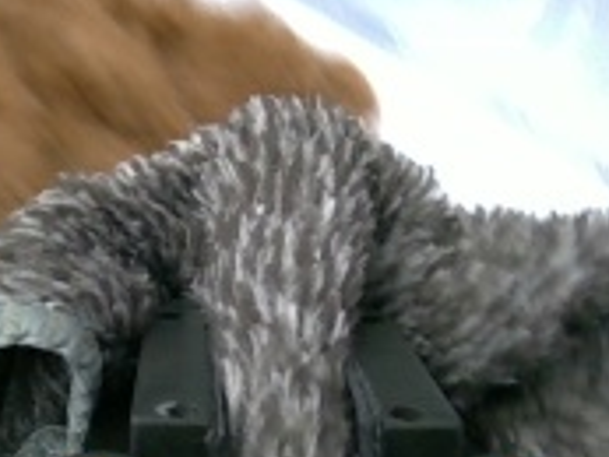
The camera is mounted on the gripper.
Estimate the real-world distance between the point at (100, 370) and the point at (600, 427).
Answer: That's roughly 6.2 centimetres.
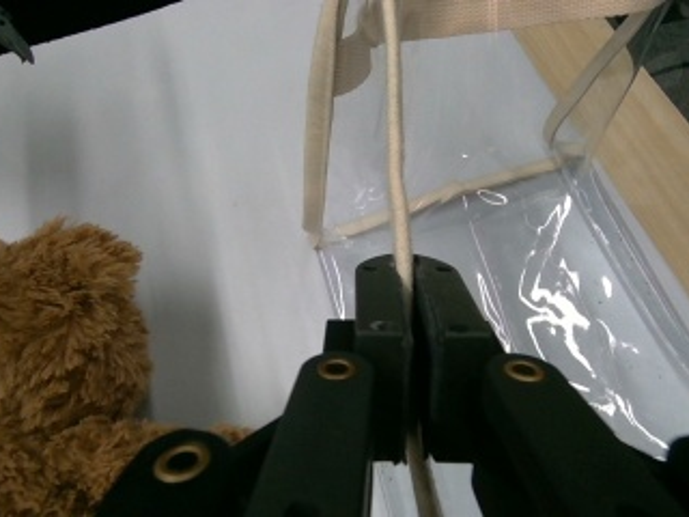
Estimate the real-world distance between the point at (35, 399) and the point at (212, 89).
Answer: That's roughly 27.7 centimetres.
